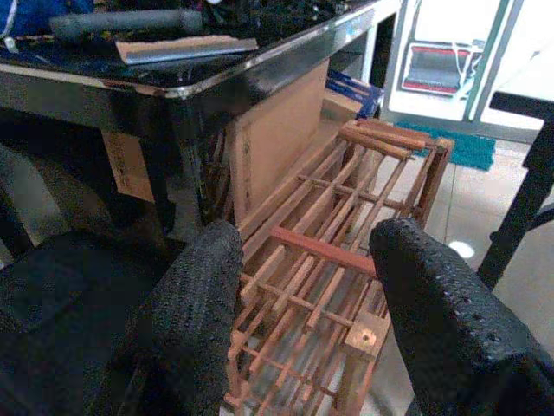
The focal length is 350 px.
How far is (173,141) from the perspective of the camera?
0.404 m

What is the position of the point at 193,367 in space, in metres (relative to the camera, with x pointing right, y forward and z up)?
(-0.015, 0.062, -0.029)

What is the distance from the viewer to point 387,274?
0.313 ft

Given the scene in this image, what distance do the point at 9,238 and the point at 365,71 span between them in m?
1.349

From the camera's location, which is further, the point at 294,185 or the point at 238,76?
the point at 294,185

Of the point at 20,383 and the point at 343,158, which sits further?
the point at 343,158

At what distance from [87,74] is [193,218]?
0.696ft

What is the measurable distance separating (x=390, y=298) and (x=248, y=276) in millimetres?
392

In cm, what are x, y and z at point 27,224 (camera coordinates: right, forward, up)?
(-64.5, 89.6, -4.3)

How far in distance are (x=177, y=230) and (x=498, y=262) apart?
1.399ft

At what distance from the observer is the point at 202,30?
533 mm

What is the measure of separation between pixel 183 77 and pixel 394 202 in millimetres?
391

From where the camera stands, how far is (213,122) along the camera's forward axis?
0.429 metres

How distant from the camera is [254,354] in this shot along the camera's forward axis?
0.566 m

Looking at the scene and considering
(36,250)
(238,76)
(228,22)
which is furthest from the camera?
(36,250)

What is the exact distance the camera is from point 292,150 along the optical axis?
0.753 meters

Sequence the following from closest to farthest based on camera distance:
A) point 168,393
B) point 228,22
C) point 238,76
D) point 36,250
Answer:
1. point 168,393
2. point 238,76
3. point 228,22
4. point 36,250

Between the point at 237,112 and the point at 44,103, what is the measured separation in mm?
255

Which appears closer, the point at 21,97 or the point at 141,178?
the point at 21,97

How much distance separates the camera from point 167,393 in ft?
0.194

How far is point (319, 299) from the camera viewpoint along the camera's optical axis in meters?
0.430

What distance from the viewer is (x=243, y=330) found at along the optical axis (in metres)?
0.610

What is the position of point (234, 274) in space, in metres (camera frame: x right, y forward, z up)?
(-0.012, 0.091, -0.017)
